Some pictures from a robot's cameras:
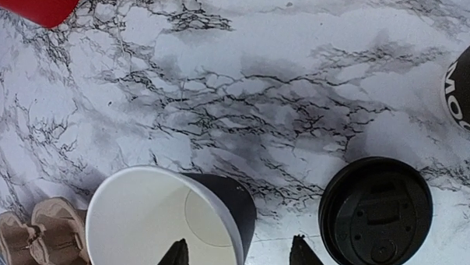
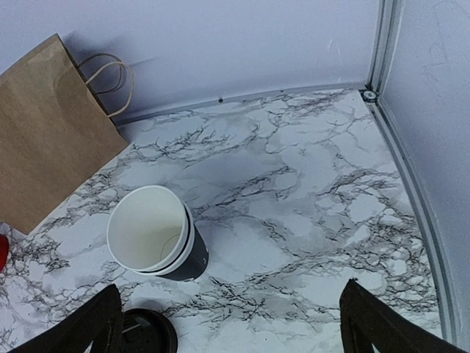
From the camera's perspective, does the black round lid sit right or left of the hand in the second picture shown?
left
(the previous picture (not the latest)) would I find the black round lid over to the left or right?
right
